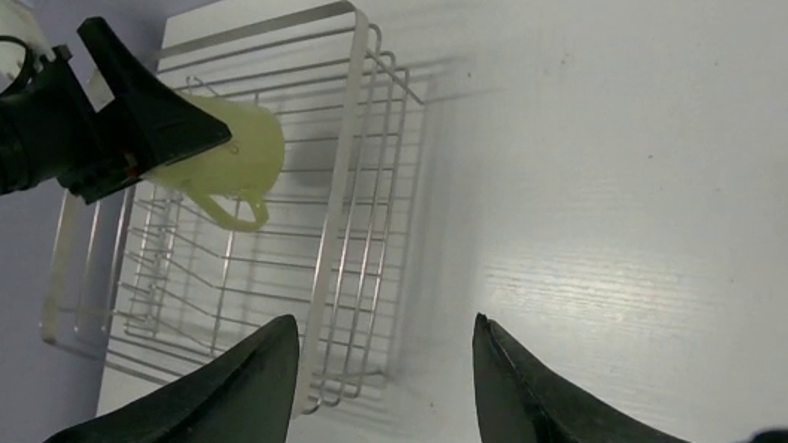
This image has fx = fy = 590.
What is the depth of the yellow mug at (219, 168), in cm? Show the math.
Actual size: about 9.9 cm
Edges: (201, 210), (250, 103)
Size in pixels = sqrt((250 - 201)^2 + (210 - 103)^2) = 118 px
Depth = focal length * actual size / size in pixels = 590 * 9.9 / 118 = 49.5 cm
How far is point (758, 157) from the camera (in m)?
0.352
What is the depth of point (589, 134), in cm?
41.7
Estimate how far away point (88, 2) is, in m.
0.739
